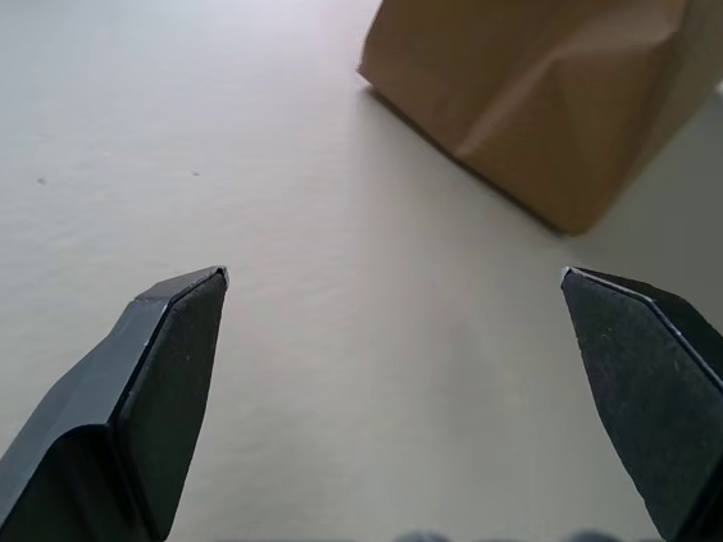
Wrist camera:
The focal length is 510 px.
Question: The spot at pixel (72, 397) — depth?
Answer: approximately 6 cm

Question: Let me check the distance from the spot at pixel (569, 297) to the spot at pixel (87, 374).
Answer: approximately 9 cm

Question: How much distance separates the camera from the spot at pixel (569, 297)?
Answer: approximately 10 cm

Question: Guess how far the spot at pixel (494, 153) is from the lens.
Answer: approximately 18 cm

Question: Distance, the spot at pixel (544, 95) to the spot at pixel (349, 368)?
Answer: approximately 11 cm

